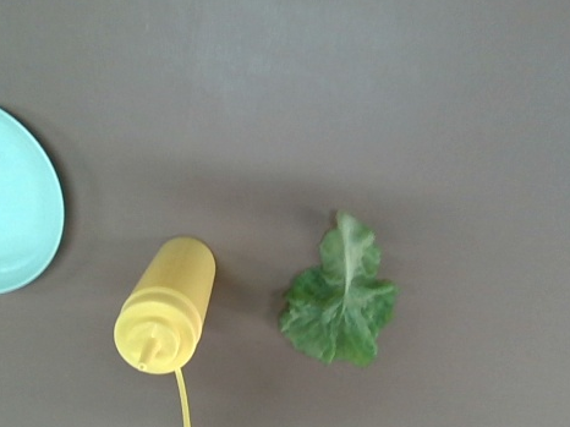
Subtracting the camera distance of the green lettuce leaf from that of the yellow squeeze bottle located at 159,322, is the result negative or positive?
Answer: negative
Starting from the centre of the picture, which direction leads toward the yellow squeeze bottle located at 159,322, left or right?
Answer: left
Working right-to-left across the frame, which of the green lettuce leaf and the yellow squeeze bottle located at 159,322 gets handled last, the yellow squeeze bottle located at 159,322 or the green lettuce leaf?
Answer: the yellow squeeze bottle
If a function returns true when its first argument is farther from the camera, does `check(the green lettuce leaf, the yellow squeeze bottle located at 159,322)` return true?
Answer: yes
